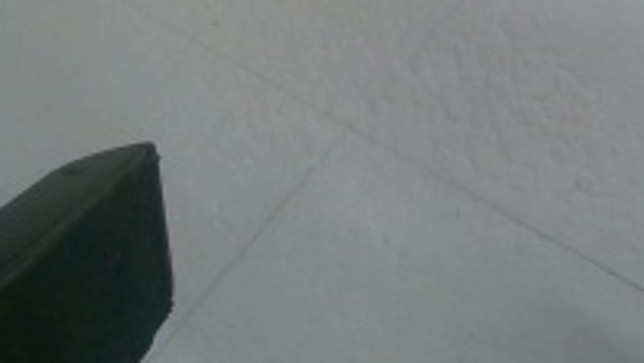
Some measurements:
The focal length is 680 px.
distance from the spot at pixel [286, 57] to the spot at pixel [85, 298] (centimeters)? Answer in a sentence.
The distance from the spot at pixel [286, 57] to the spot at pixel [85, 298] is 12.6 centimeters.

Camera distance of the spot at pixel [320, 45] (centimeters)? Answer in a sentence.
In this image, the depth of the spot at pixel [320, 45] is roughly 19.2 centimeters.

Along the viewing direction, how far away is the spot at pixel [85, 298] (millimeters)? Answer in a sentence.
Seen from the camera, the spot at pixel [85, 298] lies at a depth of 76 millimeters.

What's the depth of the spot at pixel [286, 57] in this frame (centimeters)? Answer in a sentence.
Measured from the camera, the spot at pixel [286, 57] is 19.2 centimeters away.

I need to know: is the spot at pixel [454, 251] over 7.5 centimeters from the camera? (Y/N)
Y.

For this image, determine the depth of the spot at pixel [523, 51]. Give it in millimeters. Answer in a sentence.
In this image, the depth of the spot at pixel [523, 51] is roughly 176 millimeters.

